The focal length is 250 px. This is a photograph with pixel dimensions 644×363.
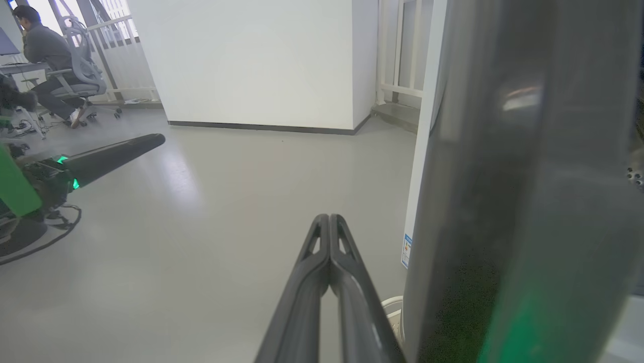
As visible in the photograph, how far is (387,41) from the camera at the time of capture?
155.0 cm

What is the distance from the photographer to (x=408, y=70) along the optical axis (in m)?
1.632

